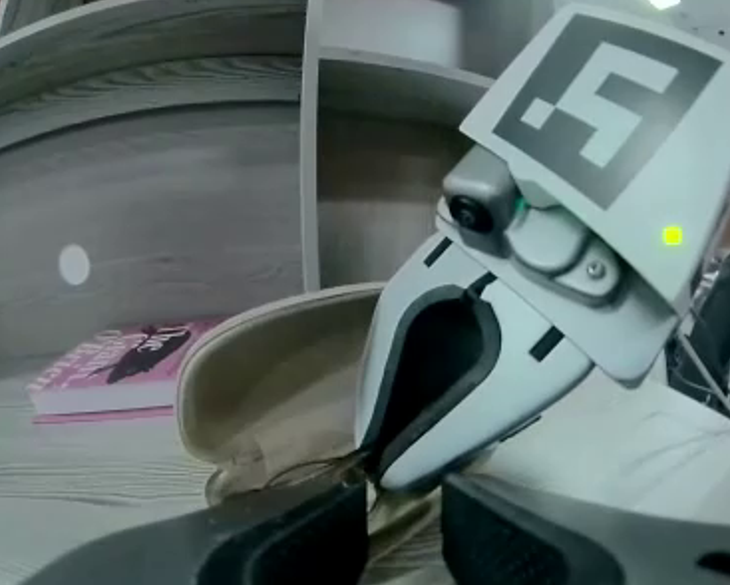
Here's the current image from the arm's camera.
the spot at (221, 188) camera depth - 33.2 cm.
the spot at (295, 116) observed depth - 32.8 cm.
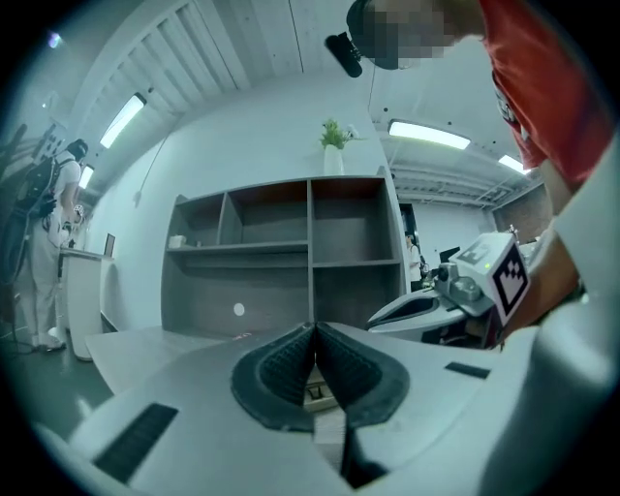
the spot at (313, 201) camera depth - 50.8 cm.
the spot at (411, 171) observed depth - 219.7 cm.
